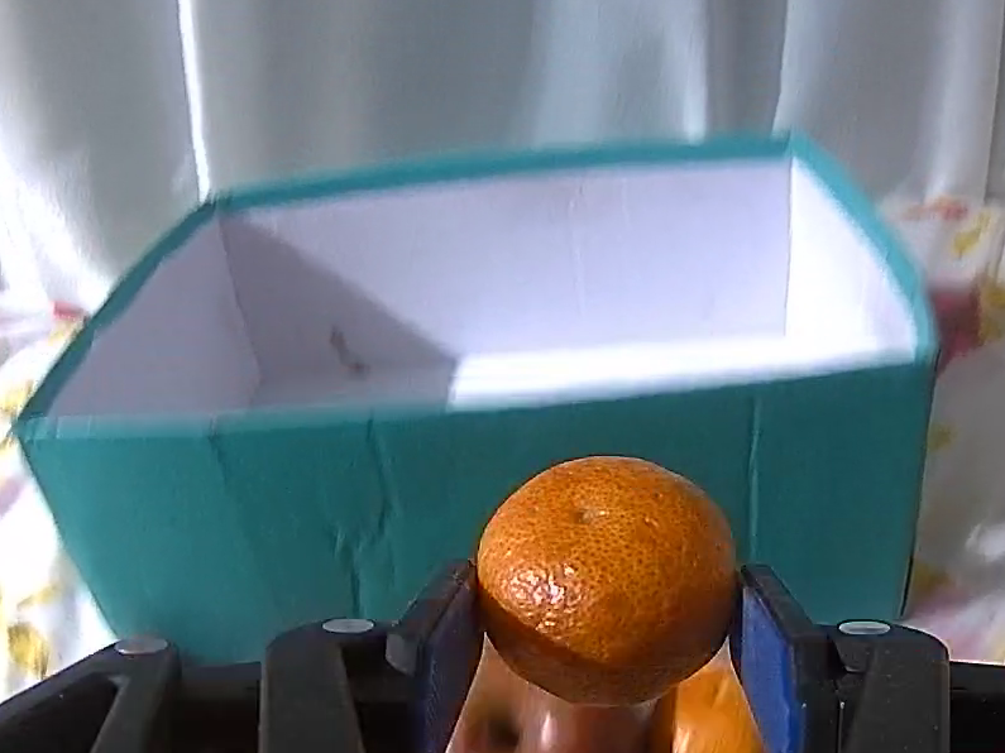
Operator: Is the orange at (606, 565) narrow enough to fit in the gripper, which opens to 2 centimetres? True or false?
Robot: False.
Operator: I'm trying to figure out the layout here. Is the orange at (606, 565) on the left or the right of the teal box at (199, 479) in the photo?
Robot: Right.
Operator: Imagine the robot picked up the orange at (606, 565) and placed it at the teal box at (199, 479). Would it have moved the object closer to the camera or farther from the camera?
Robot: Farther.
